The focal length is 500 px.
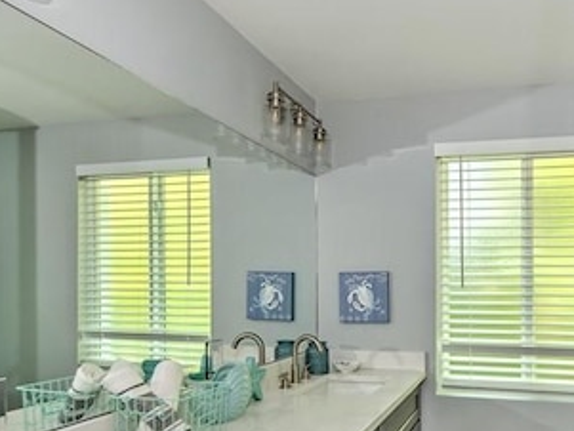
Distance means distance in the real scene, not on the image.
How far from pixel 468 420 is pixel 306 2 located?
6.68 feet

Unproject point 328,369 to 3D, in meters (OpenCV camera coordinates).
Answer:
(0.23, 0.82, 2.59)

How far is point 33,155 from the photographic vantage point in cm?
143

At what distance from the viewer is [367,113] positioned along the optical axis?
112 inches

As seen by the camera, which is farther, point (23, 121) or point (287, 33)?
point (287, 33)

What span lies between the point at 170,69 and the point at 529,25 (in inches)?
52.6

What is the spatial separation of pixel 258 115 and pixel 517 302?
1.55m

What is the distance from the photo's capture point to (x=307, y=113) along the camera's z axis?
2.60 meters

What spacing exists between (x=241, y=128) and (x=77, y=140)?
2.49ft

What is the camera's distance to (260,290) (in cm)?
245

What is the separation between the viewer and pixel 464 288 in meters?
2.50

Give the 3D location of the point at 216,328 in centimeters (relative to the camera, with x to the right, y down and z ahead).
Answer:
(-26, 47, 208)

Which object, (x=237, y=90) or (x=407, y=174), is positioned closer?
(x=237, y=90)

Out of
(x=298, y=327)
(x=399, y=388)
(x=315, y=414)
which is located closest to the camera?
(x=315, y=414)

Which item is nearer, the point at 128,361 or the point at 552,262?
the point at 128,361

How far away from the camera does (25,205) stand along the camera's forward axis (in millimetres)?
1403

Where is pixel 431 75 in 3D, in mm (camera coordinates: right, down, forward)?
(728, -677, 2467)

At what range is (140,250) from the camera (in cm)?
176

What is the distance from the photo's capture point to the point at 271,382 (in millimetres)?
2282

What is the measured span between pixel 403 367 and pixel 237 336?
0.92 m

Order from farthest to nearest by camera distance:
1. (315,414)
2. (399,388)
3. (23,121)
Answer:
1. (399,388)
2. (315,414)
3. (23,121)

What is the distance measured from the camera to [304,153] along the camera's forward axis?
2.70 m

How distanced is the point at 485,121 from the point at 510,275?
820 millimetres
